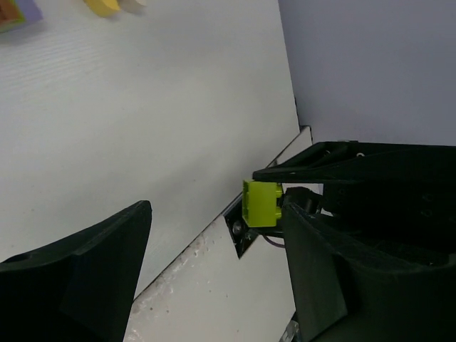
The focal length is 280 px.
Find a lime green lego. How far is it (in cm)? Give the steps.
Location: (261, 211)
Opposite edges: (260, 226), (263, 182)
Span in the image = sqrt((263 - 260)**2 + (226 - 182)**2) = 44 px
Physical span ~ 3.0 cm
Distance = focal length * physical span / span in the image = 280 * 3.0 / 44 = 19.1 cm
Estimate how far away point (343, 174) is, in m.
0.18
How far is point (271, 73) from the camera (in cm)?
59.8
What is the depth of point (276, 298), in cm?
74.7
